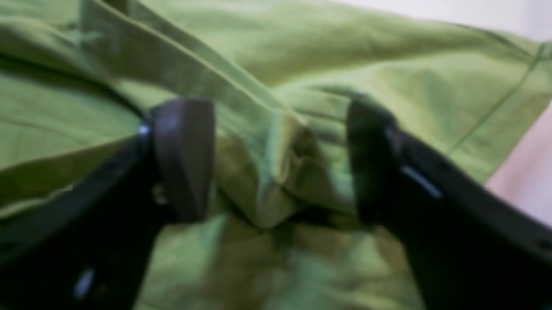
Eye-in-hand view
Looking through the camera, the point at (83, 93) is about five inches away.
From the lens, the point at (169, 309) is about four inches away.
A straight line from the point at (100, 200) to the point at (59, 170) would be three inches long.
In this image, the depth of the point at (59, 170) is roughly five inches.
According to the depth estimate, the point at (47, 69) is five inches from the camera.
